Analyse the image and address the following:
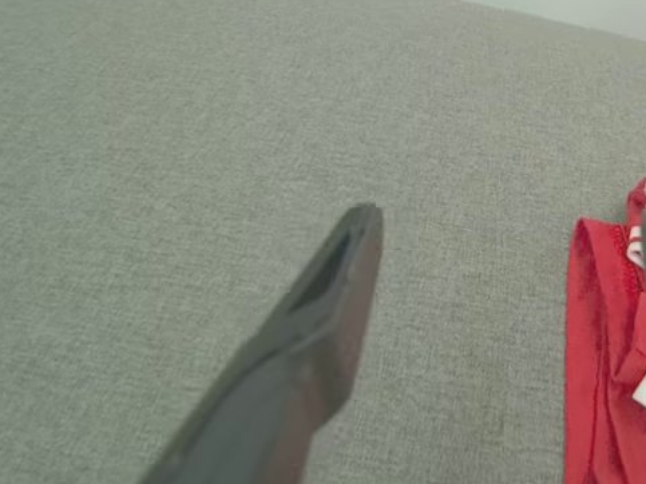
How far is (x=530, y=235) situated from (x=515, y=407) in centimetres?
7.2

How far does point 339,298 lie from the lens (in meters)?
0.09

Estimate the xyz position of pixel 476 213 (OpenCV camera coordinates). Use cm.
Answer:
(5.9, -1.1, 25.4)

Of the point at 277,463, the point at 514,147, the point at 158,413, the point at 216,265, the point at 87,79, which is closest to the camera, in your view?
the point at 277,463

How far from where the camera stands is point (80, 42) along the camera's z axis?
350 millimetres

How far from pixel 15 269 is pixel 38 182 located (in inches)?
1.67

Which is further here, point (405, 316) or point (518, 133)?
point (518, 133)

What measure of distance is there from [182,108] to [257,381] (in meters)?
0.24

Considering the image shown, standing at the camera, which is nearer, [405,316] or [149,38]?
[405,316]

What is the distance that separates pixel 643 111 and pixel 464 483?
22.0cm

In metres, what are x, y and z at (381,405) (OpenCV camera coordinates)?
(0.018, 0.049, 0.204)

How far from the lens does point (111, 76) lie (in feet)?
1.06

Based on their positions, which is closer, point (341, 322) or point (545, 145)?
point (341, 322)

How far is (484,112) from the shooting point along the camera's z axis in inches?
11.95

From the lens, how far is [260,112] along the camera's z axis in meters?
0.30

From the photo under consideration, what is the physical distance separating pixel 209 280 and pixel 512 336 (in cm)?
10.2

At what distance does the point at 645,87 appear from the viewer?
33.3 cm

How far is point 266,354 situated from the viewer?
8.2cm

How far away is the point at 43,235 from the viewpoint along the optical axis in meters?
0.25

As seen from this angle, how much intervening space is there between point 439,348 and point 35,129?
190mm

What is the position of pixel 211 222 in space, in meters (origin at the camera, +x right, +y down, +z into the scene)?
(-0.039, -0.008, 0.254)

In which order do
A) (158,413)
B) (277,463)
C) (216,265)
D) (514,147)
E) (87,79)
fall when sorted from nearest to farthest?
(277,463) → (158,413) → (216,265) → (514,147) → (87,79)

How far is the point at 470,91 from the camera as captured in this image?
316mm
